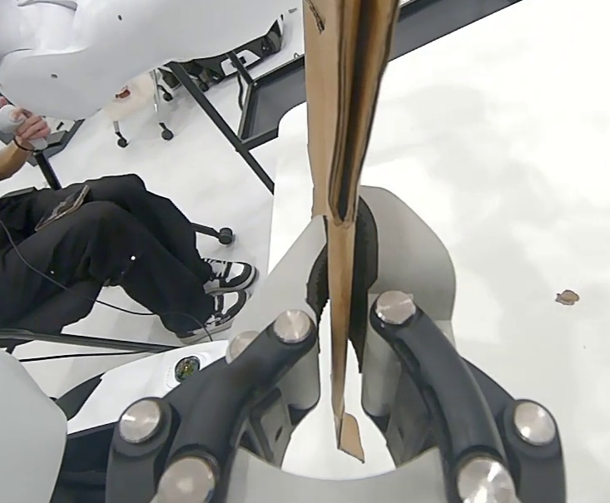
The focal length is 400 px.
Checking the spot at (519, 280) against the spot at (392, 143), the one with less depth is the spot at (519, 280).
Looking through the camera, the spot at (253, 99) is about 42.6 inches away.
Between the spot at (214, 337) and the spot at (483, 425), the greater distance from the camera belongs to the spot at (214, 337).
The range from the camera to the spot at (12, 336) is 37.7 inches.
